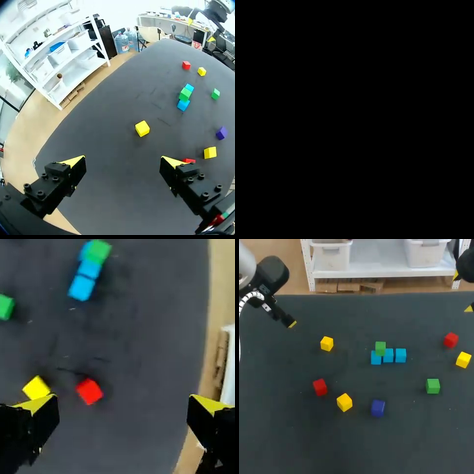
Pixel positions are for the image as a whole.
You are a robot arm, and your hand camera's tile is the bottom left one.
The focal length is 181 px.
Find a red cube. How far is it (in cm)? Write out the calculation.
Location: (88, 390)
Endpoints: (82, 381), (96, 401)
Apparent span = √((96 - 82)² + (401 - 381)²) = 24 px
Real span ≈ 3.8 cm
Distance = focal length · real span / apparent span = 181 · 3.8 / 24 = 28.7 cm
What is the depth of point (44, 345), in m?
0.273
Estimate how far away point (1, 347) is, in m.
0.239
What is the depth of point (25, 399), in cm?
24.6
